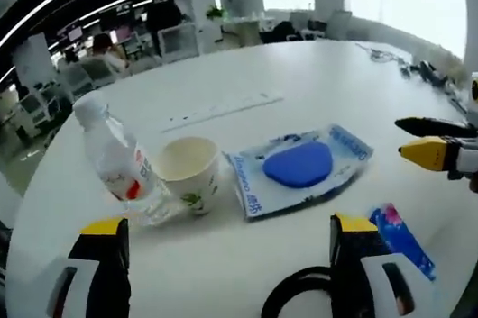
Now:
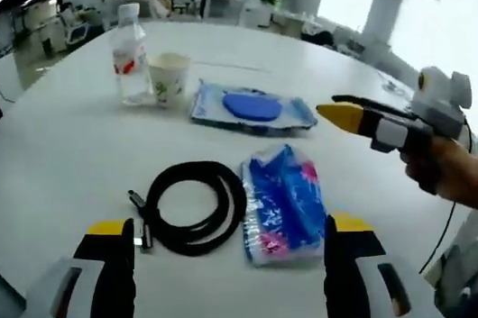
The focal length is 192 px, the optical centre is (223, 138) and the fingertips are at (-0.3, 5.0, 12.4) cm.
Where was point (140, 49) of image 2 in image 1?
[137, 160]
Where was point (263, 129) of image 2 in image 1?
[332, 191]
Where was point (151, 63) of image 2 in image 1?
[162, 174]
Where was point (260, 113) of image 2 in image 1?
[315, 172]
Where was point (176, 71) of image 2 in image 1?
[206, 174]
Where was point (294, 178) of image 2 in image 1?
[386, 230]
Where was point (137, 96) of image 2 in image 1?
[159, 208]
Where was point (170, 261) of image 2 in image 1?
out of view
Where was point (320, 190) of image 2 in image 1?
[405, 225]
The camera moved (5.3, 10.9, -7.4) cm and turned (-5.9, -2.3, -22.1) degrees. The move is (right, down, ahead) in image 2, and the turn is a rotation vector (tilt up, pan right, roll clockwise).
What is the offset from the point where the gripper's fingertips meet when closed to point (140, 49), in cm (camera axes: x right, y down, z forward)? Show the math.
In image 1: (137, 160)
Lens distortion: too large to triangulate
Depth by eye ~ 25.2 cm
Right of the camera ~ -12.9 cm
Down from the camera ~ -13.6 cm
From the fingertips = (right, down, depth) - fingertips = (-12.9, -13.6, 25.2) - (-0.3, 5.0, 12.4) = (-12.6, -18.6, 12.8) cm
Between the fingers? no
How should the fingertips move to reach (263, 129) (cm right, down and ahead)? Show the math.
In image 1: (332, 191)
Lens distortion: too large to triangulate
Depth by eye ~ 29.4 cm
Right of the camera = (x - centre x) * depth / focal length = (263 - 223) * 29.4 / 192 = 6.1 cm
Down from the camera = (y - centre y) * depth / focal length = (129 - 138) * 29.4 / 192 = -1.4 cm
From the fingertips = (right, down, depth) - fingertips = (6.1, -1.4, 29.4) - (-0.3, 5.0, 12.4) = (6.4, -6.4, 17.0) cm
Between the fingers? no
